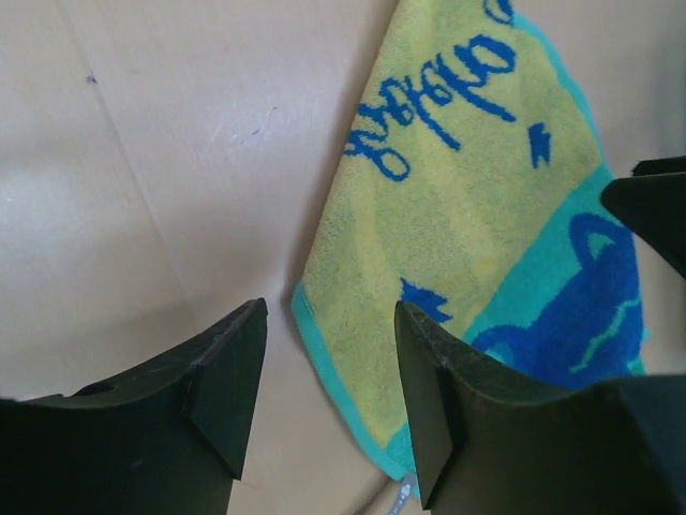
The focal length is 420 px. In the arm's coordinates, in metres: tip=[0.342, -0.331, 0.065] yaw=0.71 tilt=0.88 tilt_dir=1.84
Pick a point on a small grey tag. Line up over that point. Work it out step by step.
Small grey tag: at (408, 485)
Going straight down, the gripper lands at: (282, 287)
Offset right in the image ≈ 0.077 m
Offset up in the image ≈ -0.130 m
Image right, in the arm's axes = (cos(yaw), sin(yaw)) = (cos(0.71), sin(0.71)) = (0.758, 0.652)
Image up, in the arm's axes = (-sin(yaw), cos(yaw)) = (-0.652, 0.758)
Move = offset right × image right + offset up × image up = 0.077 × (0.758, 0.652) + (-0.130) × (-0.652, 0.758) = (0.143, -0.048) m
Goal = tip + move = (0.342, -0.331) + (0.143, -0.048) = (0.485, -0.379) m
Length of the move = √(0.143² + (-0.048)²) = 0.151 m
Lined up before the move (within 0.02 m)? 0.151 ≥ 0.02, so no
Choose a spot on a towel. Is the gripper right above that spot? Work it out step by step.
Towel: at (463, 211)
Going straight down, the gripper lands at: (282, 287)
Offset right in the image ≈ 0.099 m
Offset up in the image ≈ 0.034 m
Image right, in the arm's axes = (cos(yaw), sin(yaw)) = (cos(0.71), sin(0.71)) = (0.758, 0.652)
Image up, in the arm's axes = (-sin(yaw), cos(yaw)) = (-0.652, 0.758)
Move = offset right × image right + offset up × image up = 0.099 × (0.758, 0.652) + 0.034 × (-0.652, 0.758) = (0.053, 0.090) m
Goal = tip + move = (0.342, -0.331) + (0.053, 0.090) = (0.395, -0.241) m
Length of the move = √(0.053² + 0.090²) = 0.104 m
Lined up (within 0.02 m)? 0.104 ≥ 0.02, so no
